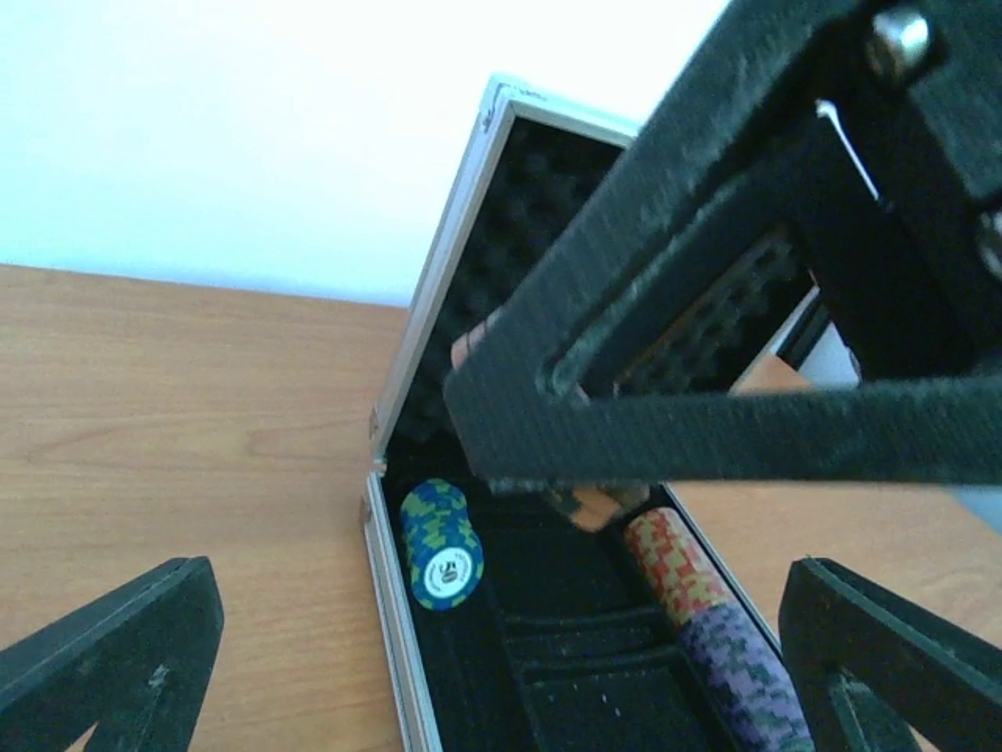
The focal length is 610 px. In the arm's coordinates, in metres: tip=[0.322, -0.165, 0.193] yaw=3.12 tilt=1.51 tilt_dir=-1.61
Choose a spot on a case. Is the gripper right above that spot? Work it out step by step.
Case: pixel (558, 657)
Going straight down, the gripper lands at: (499, 600)
Error right in the image ≈ 0.089 m
Error up in the image ≈ 0.132 m, ignoring height (the point only appears below the landing spot because of the viewpoint)
Image right, in the arm's axes = (cos(yaw), sin(yaw)) = (cos(3.12), sin(3.12)) = (-1.000, 0.022)
Image up, in the arm's axes = (-sin(yaw), cos(yaw)) = (-0.022, -1.000)
Move = error right × image right + error up × image up = 0.089 × (-1.000, 0.022) + 0.132 × (-0.022, -1.000) = (-0.092, -0.130) m
Target = tip + move = (0.322, -0.165) + (-0.092, -0.130) = (0.230, -0.295) m
Length of the move = √((-0.092)² + (-0.130)²) = 0.159 m
Lined up (within 0.02 m)? 0.159 ≥ 0.02, so no
